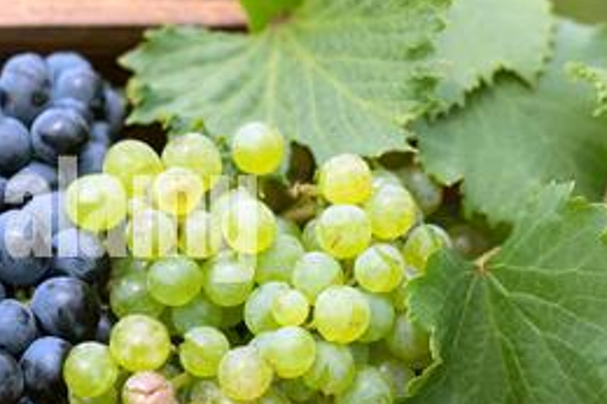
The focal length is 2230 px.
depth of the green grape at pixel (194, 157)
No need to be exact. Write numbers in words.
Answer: Fifty-four centimetres.
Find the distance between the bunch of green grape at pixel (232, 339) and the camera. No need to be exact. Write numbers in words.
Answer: Fifty-three centimetres.
